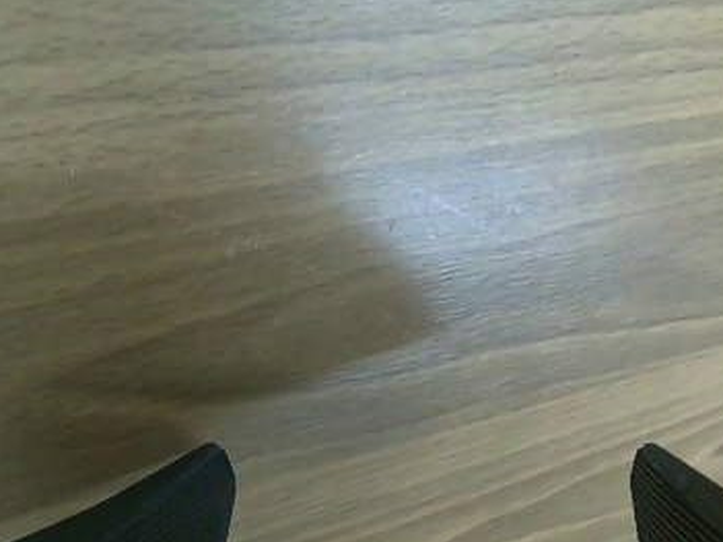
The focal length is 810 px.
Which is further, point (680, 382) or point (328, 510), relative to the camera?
point (680, 382)

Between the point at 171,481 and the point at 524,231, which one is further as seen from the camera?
the point at 524,231

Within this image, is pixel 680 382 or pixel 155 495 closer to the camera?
pixel 155 495

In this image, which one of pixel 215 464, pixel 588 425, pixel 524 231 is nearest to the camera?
pixel 215 464

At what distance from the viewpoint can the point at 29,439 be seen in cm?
14.7

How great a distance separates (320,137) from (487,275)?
0.048m

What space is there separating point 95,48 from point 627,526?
180mm

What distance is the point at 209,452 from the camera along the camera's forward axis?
0.465 ft

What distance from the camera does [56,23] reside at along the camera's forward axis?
0.422ft

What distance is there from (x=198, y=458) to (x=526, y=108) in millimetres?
91

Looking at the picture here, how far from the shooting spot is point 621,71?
0.549ft

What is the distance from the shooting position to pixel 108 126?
0.136 meters

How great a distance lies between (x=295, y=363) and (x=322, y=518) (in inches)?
1.55

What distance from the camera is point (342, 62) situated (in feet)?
0.478

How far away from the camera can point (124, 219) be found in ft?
0.463

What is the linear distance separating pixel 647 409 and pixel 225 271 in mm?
120

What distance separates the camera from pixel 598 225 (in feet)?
0.585

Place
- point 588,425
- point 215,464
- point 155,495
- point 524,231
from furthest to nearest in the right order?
point 588,425, point 524,231, point 215,464, point 155,495

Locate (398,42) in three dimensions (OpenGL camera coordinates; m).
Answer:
(0.007, 0.040, -0.148)

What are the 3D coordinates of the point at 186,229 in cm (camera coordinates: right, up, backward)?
(-3.0, 0.7, -14.5)

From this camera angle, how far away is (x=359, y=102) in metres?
0.149

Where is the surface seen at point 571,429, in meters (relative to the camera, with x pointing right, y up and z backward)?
(0.053, -0.040, -0.197)

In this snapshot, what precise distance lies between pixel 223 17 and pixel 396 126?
0.036m
